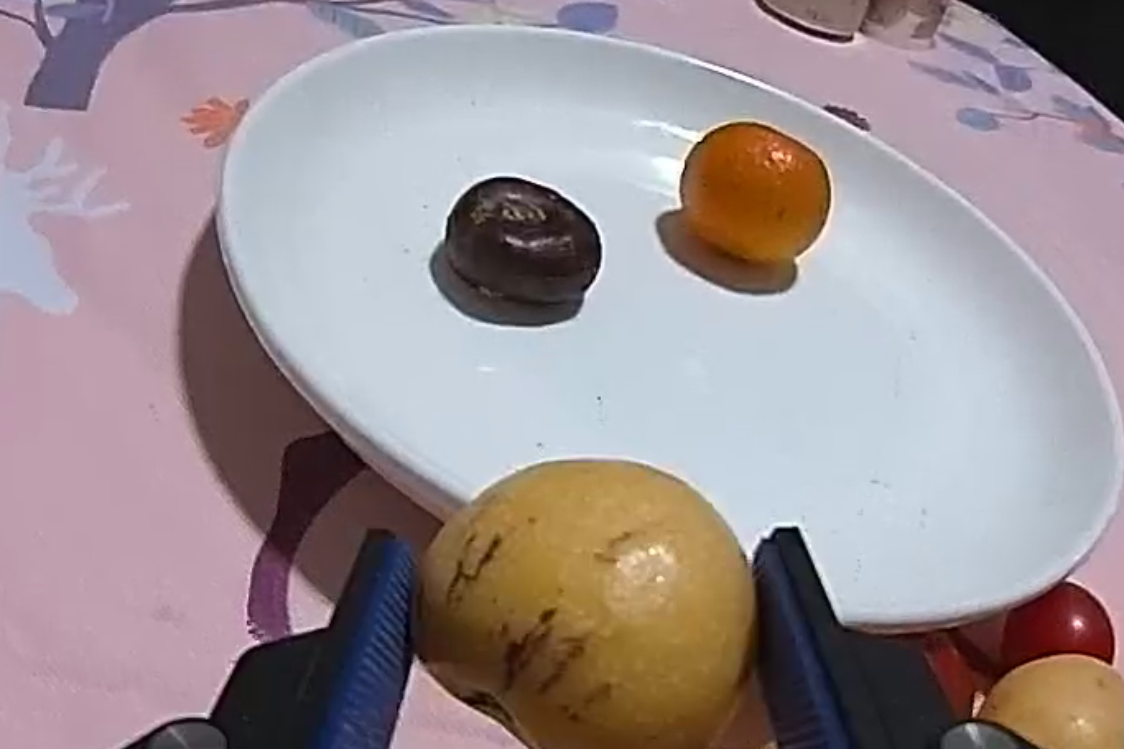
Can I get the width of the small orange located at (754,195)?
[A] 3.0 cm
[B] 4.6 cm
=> B
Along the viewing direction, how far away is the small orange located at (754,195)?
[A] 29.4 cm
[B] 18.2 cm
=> A
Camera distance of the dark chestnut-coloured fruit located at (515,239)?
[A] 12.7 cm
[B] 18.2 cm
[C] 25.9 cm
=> C
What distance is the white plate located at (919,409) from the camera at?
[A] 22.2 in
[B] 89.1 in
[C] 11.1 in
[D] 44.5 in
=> C
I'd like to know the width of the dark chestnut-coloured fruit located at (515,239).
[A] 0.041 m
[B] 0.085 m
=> A
